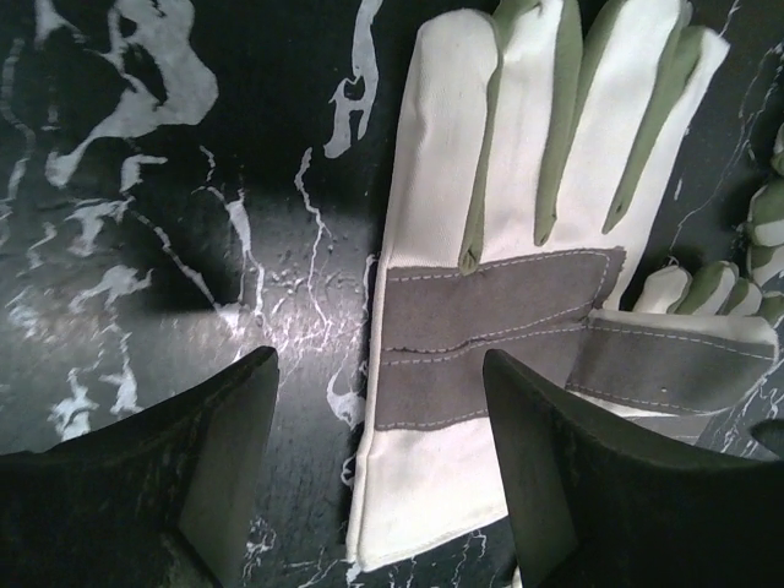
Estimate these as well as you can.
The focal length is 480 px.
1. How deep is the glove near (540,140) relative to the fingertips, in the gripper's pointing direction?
3 inches
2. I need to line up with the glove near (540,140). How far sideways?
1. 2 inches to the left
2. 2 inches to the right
2
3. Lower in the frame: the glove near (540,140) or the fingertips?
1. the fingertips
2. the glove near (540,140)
1
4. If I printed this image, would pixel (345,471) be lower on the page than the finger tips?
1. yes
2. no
1
